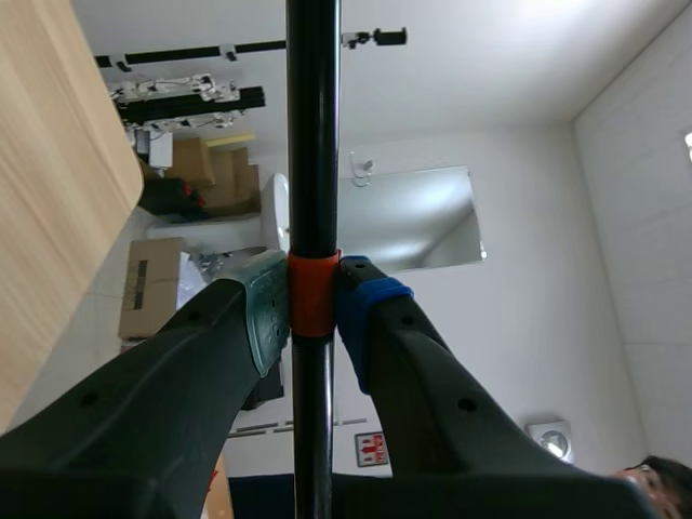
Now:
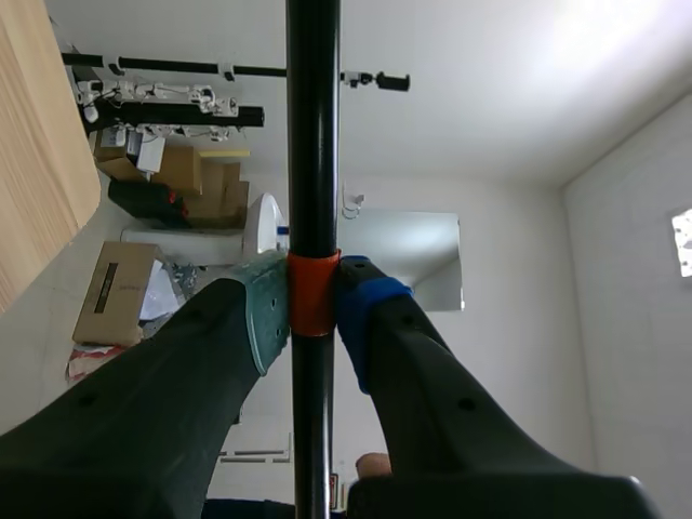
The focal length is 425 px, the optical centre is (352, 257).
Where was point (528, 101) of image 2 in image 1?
[525, 39]
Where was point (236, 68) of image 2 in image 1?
[237, 47]
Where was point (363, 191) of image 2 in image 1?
[372, 156]
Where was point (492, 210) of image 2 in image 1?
[502, 158]
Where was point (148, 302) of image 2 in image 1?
[182, 292]
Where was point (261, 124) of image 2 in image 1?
[263, 104]
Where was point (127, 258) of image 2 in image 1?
[154, 255]
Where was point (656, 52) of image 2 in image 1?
out of view
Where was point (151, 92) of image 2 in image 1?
[153, 88]
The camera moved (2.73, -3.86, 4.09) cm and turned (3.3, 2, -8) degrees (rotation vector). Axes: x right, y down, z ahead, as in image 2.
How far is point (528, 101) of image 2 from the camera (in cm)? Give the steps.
Same point in image 1: (525, 39)
Lens distortion: small
Without the rotation = (525, 39) rotated by (-3.3, -2, 8) degrees = (530, 96)
Shift in y = 96 − 101 = -5 px, too small to triangulate
Depth ≈ 178.8 cm
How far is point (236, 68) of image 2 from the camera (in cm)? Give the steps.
Same point in image 1: (237, 47)
Lens distortion: small
Without the rotation = (237, 47) rotated by (-3.3, -2, 8) degrees = (253, 60)
Shift in x = 253 − 236 = 17 px
Pixels from centre = 253 − 352 = -99 px
Depth = (focal length × move right − pixels from centre × move ahead) / shift = (425 × 2.73 − (-99) × 4.09) / 17 = (1160.25 − (-404.91)) / 17 = 1565.16 / 17 = 92.1 cm
